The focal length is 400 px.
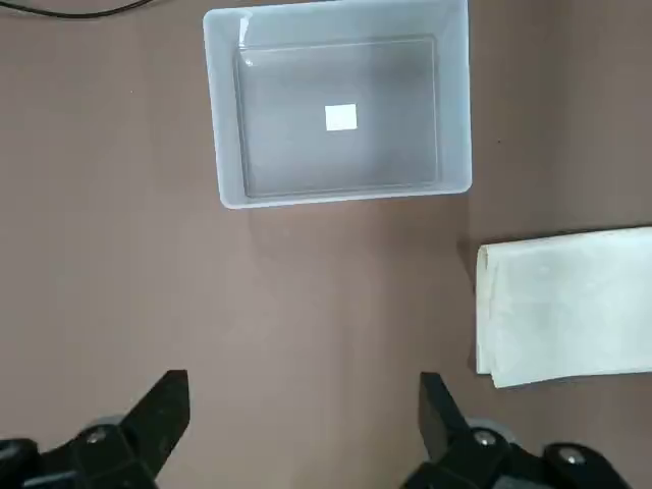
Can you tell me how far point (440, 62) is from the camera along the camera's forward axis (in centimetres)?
56.8

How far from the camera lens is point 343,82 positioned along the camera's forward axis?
1.913 feet

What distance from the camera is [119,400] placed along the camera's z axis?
64.4 cm

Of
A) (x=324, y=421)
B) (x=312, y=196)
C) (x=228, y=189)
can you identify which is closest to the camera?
(x=228, y=189)

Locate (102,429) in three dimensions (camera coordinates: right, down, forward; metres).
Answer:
(-0.060, 0.047, 0.104)

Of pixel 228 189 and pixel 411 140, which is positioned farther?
pixel 411 140

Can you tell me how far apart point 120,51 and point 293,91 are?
261 millimetres

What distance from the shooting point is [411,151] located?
1.960 feet

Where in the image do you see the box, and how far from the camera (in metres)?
(219, 122), 0.512 metres

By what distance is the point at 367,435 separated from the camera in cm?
65.1

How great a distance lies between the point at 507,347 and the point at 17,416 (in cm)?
80.5

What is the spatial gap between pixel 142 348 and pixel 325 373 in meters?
0.30

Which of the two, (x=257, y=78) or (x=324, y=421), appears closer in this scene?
(x=257, y=78)

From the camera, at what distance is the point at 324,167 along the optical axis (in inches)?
23.62

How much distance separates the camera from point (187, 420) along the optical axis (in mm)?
144

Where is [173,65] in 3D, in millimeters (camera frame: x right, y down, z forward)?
(-227, -272, 579)

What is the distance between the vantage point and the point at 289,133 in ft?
1.95

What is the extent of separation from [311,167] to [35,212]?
433 mm
